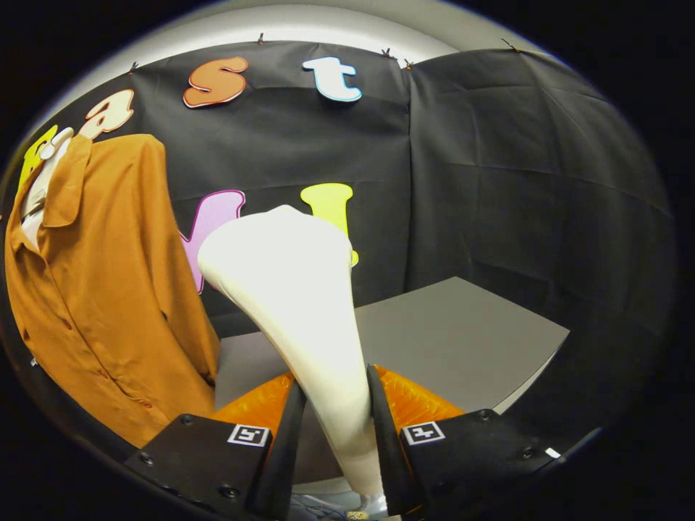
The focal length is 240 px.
The z-distance from the camera to the spot at (150,176) is 17.8 cm.
Measured from the camera, the grey table near (462,339) is 29.2 cm away.
Straight-line distance, the spot at (451,145) to the grey table near (462,339): 85.2 cm.
